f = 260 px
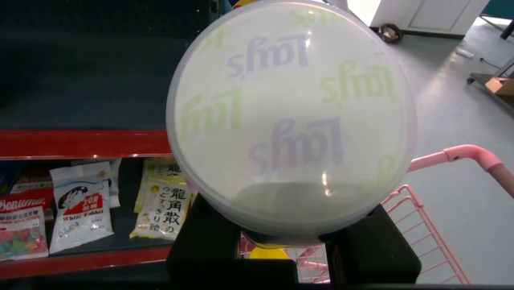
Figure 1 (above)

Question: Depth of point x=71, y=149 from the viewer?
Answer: around 36 cm

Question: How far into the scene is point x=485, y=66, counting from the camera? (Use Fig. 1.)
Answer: around 295 cm

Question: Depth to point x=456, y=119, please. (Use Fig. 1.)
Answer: around 216 cm

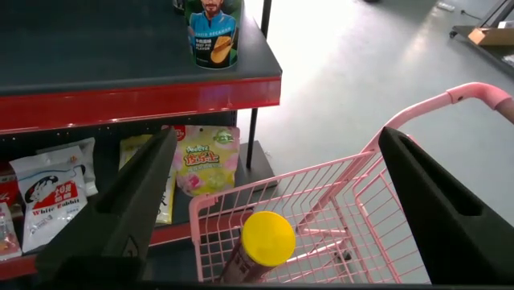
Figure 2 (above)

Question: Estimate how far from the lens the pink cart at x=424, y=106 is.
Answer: around 46 cm

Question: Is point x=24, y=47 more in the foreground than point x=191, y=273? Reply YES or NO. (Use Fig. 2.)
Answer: YES

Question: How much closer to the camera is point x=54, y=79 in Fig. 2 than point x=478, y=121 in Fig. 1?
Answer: 189 cm

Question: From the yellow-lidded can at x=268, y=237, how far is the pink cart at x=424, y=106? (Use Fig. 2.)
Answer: around 36 cm

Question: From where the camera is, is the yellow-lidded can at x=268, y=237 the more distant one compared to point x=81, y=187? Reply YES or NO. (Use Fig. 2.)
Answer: NO

